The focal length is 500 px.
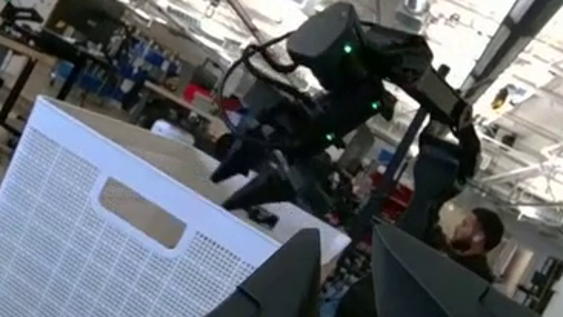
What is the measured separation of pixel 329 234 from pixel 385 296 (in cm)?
59.9

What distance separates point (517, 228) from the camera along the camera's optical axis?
4815mm

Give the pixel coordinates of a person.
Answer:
(471, 237)

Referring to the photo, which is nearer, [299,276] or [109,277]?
[299,276]

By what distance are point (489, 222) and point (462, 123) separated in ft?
6.380

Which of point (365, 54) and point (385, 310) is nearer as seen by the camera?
point (385, 310)

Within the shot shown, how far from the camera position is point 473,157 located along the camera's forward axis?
2.304 feet

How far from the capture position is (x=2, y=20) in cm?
353.9

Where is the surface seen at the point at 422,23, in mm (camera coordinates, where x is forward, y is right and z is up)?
(4485, 1279, 1221)

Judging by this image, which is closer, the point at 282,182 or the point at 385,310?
the point at 385,310

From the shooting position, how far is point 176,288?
402mm

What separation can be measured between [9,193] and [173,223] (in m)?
0.168

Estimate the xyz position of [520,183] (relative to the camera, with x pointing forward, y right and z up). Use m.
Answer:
(4.982, 2.434, -0.258)

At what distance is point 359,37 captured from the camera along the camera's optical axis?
1.609ft

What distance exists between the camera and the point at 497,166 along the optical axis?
5.015 meters

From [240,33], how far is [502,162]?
10.012ft

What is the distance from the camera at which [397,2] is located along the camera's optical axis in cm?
466.1

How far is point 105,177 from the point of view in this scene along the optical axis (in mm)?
418
